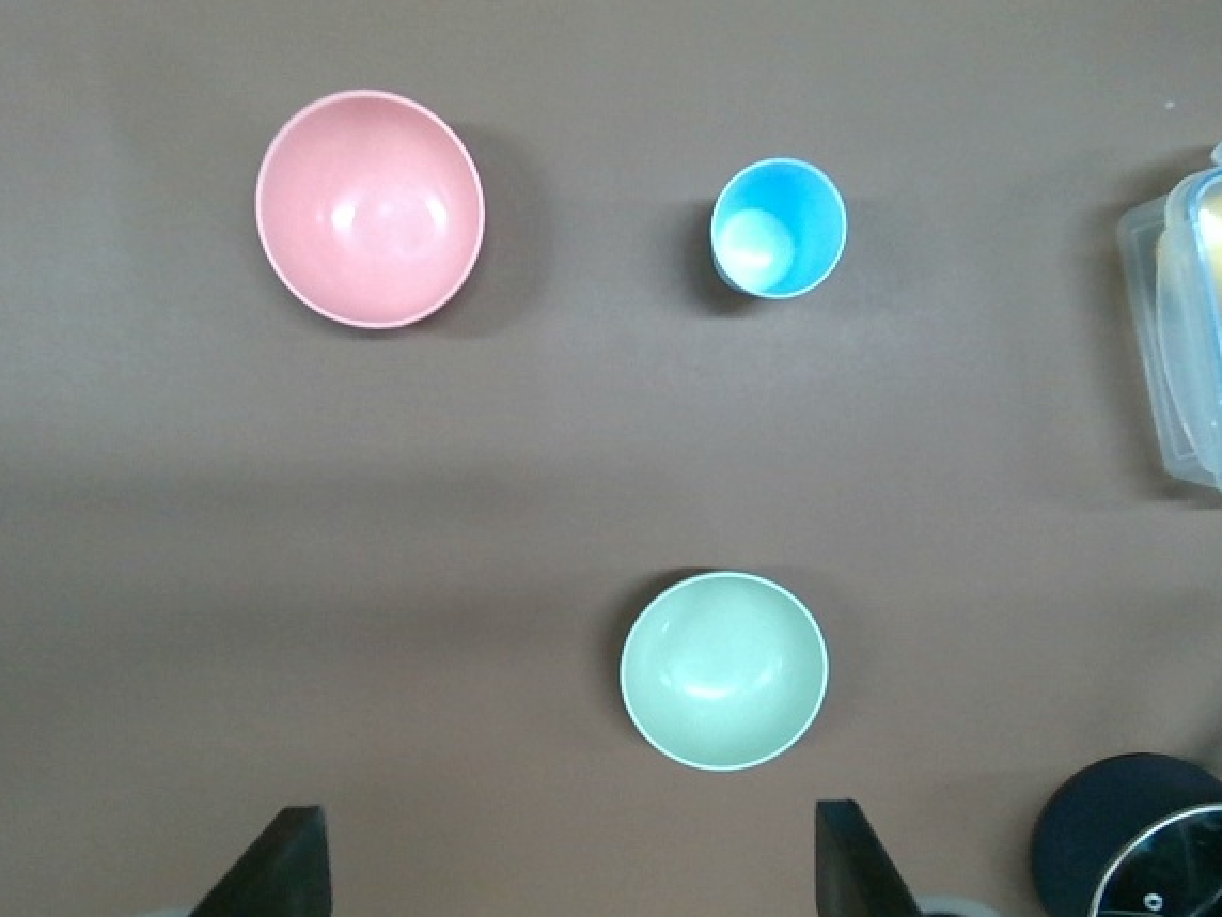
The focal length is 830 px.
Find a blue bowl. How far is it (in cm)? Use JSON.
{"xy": [778, 225], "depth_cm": 53.5}
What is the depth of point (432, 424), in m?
0.554
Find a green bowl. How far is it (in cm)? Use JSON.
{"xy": [725, 653], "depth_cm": 57.3}
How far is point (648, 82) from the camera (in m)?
0.521
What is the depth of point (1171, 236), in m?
0.481
